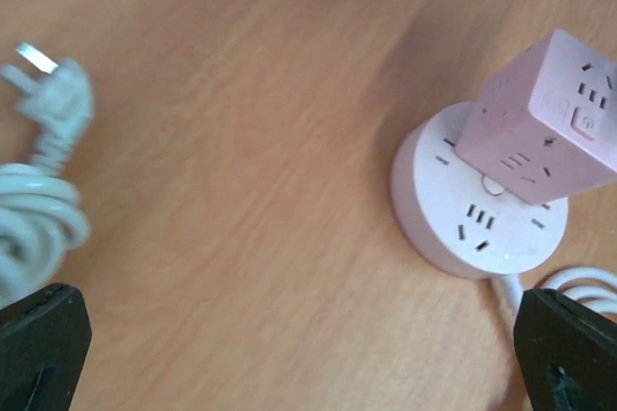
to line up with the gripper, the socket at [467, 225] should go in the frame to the left.
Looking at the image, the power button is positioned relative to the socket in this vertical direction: up.
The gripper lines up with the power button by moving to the right.
